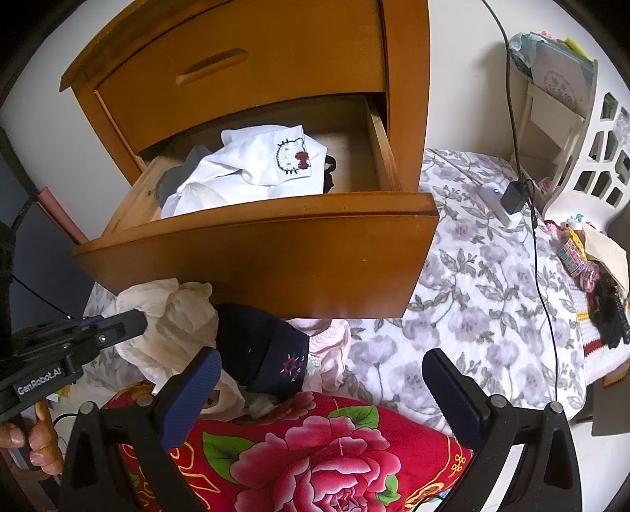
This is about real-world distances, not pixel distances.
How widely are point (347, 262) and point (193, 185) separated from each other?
6.03 inches

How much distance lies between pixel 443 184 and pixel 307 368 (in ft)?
1.613

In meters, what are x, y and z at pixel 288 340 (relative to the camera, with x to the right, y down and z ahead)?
(-0.034, 0.072, 0.267)

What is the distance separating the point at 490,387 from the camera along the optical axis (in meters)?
0.273

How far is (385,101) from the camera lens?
0.717 ft

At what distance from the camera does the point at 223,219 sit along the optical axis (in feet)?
0.437

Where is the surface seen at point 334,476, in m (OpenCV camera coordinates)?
(0.011, 0.147, 0.134)

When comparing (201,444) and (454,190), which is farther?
(454,190)

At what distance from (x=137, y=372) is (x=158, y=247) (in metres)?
0.409

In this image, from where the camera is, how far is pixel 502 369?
281 mm

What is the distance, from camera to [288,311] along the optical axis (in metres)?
0.240

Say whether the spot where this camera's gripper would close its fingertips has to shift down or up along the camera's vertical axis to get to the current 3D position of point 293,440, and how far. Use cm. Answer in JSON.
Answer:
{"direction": "down", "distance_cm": 9.6}

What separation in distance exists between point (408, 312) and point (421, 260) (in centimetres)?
23.7

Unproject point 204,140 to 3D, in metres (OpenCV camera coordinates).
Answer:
(-0.218, -0.259, 0.370)

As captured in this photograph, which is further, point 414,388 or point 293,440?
point 414,388

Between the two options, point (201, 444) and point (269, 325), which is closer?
point (201, 444)

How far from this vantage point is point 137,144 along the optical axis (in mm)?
255

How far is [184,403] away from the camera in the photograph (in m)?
0.073

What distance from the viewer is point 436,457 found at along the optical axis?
0.180m

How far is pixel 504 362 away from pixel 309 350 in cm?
31.8

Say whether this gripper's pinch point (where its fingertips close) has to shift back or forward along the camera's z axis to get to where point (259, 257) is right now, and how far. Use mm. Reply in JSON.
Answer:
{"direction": "forward", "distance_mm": 28}

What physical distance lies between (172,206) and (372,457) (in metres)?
0.357

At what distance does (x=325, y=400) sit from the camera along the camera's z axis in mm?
222

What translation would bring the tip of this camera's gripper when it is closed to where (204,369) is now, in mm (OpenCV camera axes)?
(-52, 4, -36)

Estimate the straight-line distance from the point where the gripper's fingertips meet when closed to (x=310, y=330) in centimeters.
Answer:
22.4

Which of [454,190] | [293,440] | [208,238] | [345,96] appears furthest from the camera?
[454,190]

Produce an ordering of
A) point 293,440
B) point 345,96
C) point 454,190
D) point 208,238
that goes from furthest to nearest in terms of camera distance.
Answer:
point 454,190
point 345,96
point 293,440
point 208,238
